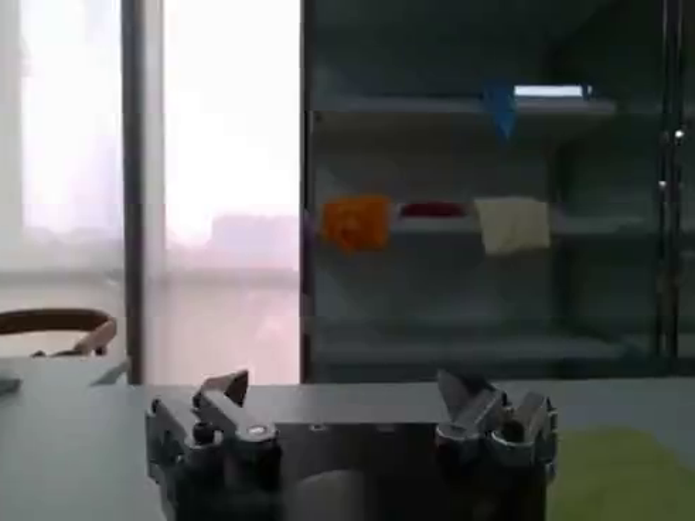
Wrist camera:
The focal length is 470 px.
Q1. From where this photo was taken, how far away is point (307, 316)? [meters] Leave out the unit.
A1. 1.62

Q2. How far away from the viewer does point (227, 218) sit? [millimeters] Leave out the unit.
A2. 1827

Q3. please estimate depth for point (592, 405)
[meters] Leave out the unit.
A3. 0.67

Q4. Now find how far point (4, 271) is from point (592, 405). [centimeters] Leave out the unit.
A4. 207

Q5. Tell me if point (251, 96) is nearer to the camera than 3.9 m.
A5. Yes

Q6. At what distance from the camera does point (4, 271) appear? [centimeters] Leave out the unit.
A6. 179

